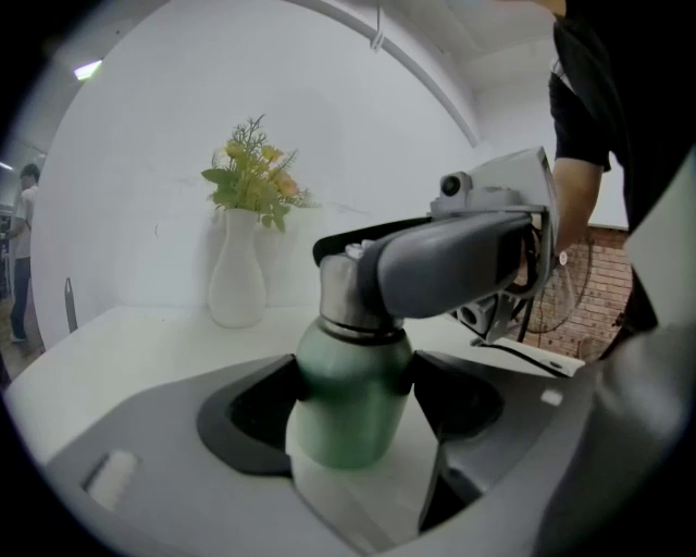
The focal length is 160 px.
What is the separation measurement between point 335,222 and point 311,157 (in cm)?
19.4

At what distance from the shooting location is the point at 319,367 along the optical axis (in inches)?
3.29

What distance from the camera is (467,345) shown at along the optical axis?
0.273 meters

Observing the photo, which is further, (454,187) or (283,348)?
(283,348)

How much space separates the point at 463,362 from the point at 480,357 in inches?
9.54

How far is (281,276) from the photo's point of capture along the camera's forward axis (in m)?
0.395

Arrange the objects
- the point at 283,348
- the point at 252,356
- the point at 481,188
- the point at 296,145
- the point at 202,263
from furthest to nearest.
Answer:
the point at 296,145
the point at 202,263
the point at 283,348
the point at 252,356
the point at 481,188

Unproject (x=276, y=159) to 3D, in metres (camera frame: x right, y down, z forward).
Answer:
(-0.120, -0.196, 0.227)

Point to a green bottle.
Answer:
(350, 430)

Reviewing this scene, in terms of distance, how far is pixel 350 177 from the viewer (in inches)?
17.86

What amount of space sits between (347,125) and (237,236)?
487 millimetres

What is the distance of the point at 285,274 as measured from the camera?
1.312 feet

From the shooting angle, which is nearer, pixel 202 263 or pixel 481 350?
pixel 481 350

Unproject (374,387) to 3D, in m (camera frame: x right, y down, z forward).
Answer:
(0.014, 0.062, 0.080)

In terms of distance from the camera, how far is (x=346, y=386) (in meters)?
0.079

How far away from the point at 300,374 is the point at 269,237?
1.147ft

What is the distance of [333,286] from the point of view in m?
0.083

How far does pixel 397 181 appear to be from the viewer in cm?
55.9
